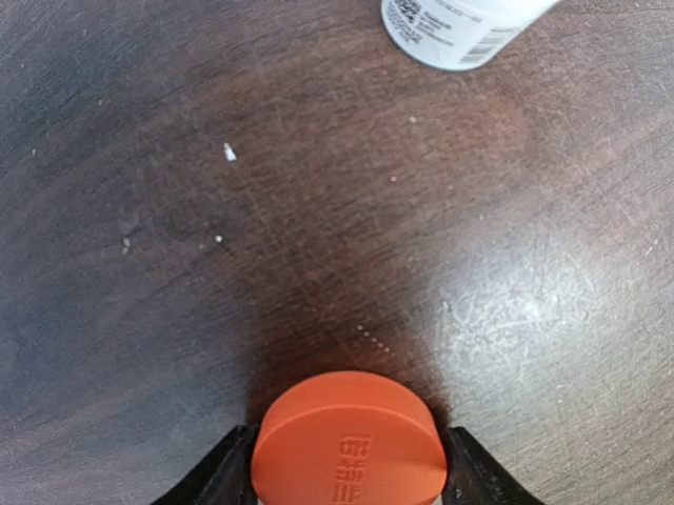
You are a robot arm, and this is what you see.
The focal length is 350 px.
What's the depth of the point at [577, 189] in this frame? About 8.3 cm from the camera.
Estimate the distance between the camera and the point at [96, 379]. Roughly 9.3 cm from the viewpoint.
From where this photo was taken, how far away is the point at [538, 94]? It's 7.8 cm away.
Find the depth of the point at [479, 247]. The depth is 8.6 cm.
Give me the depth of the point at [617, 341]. I'd say 9.2 cm.
